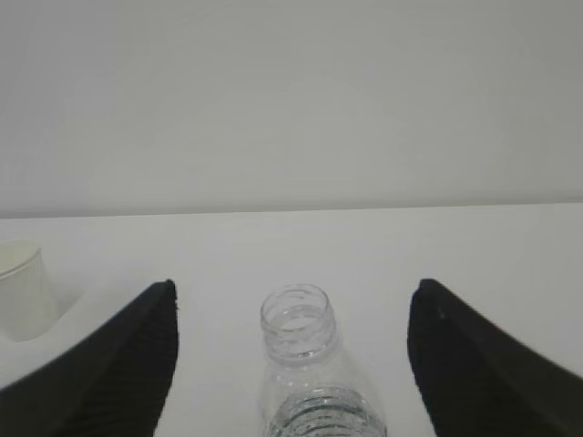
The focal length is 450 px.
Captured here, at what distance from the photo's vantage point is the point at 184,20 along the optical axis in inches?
19.99

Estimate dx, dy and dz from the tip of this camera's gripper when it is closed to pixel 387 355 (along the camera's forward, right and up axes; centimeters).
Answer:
(23.3, 7.5, -9.5)

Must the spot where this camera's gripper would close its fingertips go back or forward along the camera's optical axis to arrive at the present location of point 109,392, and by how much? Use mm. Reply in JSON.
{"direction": "back", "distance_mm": 41}

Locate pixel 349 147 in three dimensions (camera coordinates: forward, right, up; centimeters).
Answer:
(55.0, 6.9, 6.8)

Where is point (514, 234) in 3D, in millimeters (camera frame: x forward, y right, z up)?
(471, 231, -34)

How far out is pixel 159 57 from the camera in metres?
0.537

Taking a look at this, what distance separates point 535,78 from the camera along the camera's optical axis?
471 mm

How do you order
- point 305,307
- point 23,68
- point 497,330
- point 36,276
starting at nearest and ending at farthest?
1. point 497,330
2. point 305,307
3. point 36,276
4. point 23,68

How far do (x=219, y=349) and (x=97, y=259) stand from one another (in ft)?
0.828

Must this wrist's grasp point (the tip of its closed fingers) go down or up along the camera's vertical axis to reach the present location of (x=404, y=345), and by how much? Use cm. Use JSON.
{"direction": "down", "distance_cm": 9.0}

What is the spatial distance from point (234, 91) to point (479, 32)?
0.906ft

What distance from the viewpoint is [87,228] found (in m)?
0.639

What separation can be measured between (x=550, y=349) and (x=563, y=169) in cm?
25.8

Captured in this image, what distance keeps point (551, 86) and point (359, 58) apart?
0.663 feet

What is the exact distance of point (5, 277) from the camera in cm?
40.5

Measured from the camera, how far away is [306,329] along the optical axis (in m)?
0.172

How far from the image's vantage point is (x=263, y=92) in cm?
53.5

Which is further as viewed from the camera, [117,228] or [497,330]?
[117,228]

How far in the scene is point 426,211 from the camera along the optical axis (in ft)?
1.769

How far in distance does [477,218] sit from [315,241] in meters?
0.185

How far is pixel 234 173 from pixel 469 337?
53.1 cm

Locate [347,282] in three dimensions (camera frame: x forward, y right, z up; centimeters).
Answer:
(44.2, 5.3, -8.0)

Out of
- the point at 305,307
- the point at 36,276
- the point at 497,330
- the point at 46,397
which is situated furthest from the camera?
the point at 36,276

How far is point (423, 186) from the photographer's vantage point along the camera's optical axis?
55.8cm

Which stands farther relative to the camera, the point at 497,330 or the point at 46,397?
the point at 497,330

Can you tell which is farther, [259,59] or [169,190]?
[169,190]

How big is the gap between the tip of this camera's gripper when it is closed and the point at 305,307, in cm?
6.2
